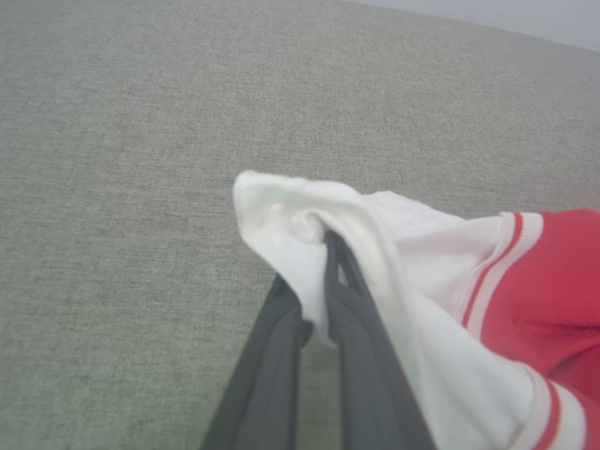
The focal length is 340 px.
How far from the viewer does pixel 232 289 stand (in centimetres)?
14.7

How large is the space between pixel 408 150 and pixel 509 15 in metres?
0.49

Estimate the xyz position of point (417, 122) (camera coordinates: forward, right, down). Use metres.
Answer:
(0.217, 0.077, -0.068)

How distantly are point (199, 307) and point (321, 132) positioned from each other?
0.395ft

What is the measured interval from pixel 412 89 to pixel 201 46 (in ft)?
0.52

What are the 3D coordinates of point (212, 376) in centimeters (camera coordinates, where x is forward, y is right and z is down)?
(13.1, -3.2, 5.7)

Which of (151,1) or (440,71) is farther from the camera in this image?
(151,1)

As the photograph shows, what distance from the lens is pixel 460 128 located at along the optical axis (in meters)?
0.22

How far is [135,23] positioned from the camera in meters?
0.26

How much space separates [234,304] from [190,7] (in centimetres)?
27.4

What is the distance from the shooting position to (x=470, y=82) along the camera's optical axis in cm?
25.4

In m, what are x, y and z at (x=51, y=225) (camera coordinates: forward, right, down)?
(0.156, -0.109, 0.000)

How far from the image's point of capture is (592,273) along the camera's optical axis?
14.8 cm

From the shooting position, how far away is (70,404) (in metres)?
0.12

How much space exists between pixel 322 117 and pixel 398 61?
0.346 ft

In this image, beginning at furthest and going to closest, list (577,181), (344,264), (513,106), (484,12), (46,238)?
(484,12)
(513,106)
(577,181)
(46,238)
(344,264)

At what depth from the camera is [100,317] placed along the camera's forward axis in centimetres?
13.8

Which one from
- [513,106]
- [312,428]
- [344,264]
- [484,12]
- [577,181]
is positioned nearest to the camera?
[344,264]

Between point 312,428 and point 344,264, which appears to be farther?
point 312,428

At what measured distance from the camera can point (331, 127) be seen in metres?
0.21

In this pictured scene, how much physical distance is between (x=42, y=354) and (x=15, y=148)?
11.1 cm

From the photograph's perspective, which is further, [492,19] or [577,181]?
[492,19]

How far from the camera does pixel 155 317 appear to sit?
14.0 centimetres
